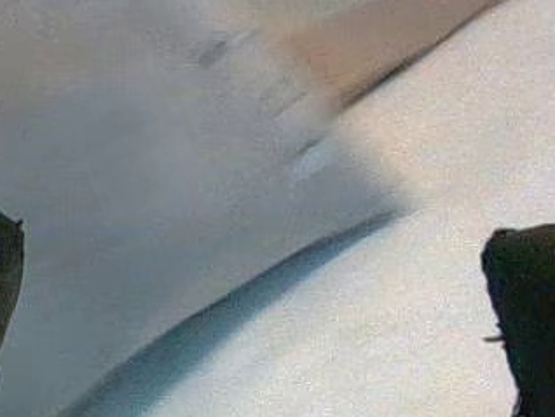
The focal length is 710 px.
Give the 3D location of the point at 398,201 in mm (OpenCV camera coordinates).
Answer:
(78, -5, 469)

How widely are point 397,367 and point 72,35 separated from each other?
0.741 feet

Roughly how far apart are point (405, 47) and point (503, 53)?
0.09m

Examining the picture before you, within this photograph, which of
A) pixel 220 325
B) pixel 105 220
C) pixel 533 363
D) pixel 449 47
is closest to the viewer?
pixel 533 363

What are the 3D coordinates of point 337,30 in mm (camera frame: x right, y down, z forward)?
(48, -145, 574)

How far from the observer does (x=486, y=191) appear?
46.8 centimetres

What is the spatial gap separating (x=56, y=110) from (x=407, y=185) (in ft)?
0.83

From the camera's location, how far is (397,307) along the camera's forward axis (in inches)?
15.16

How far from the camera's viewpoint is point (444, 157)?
51.2 cm

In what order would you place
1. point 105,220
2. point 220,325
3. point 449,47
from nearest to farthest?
1. point 105,220
2. point 220,325
3. point 449,47

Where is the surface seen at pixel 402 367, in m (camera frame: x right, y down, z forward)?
(0.059, 0.076, 0.350)

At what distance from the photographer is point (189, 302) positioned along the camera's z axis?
13.75 inches

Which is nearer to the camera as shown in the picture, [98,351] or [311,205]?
[98,351]

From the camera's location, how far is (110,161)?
326 millimetres

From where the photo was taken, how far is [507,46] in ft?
2.20

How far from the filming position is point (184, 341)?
0.39m

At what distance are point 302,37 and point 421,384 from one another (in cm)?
30.0

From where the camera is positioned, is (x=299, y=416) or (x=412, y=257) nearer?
(x=299, y=416)

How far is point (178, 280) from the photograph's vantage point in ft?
1.12

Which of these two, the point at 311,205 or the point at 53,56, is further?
the point at 311,205

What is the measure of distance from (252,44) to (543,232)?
12.54 inches

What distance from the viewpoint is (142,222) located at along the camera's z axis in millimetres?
329

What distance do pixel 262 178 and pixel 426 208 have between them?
13.2 cm
